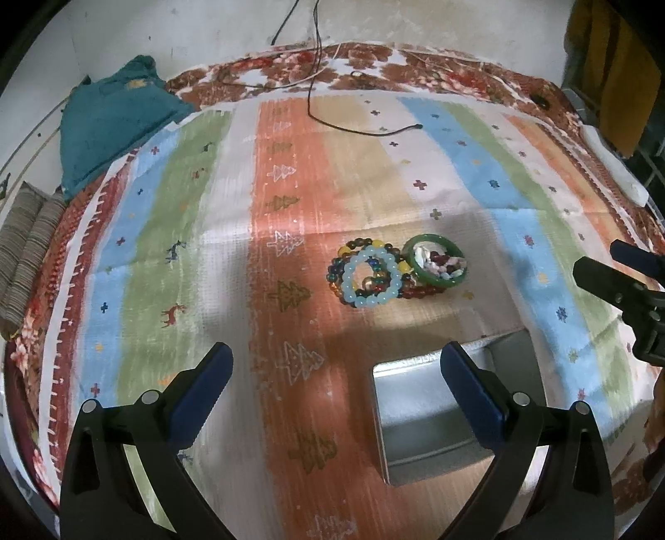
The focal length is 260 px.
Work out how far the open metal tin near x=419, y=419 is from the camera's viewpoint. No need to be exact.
19 centimetres

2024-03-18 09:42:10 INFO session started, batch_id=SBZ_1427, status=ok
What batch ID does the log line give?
SBZ_1427

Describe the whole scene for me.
A surface is covered with a striped cloth in orange, white, green, blue and red, with small printed figures and trees, over a floral fabric. A pile of beaded bracelets and a green bangle sits near the middle, beside an empty metal tin. Dark gripper fingers reach in from the bottom and the right, with a teal cloth item at the upper left and a black cable at the top.

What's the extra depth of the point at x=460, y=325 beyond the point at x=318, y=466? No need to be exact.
7 centimetres

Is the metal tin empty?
Yes, it looks empty.

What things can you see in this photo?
I can see beaded bracelets, a green bangle, a metal tin, a black cable, a striped cloth, floral fabric, a teal cloth item, a grey striped cushion-like item and dark gripper fingers.

